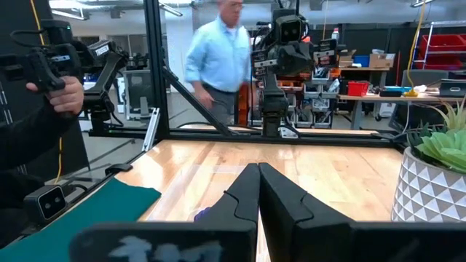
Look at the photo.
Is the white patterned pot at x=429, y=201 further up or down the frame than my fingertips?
Down
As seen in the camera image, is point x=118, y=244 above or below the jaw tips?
Below
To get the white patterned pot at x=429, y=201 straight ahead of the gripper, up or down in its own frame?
Down
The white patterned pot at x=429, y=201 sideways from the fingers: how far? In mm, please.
Right 233mm
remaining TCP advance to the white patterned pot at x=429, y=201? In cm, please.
14.7cm
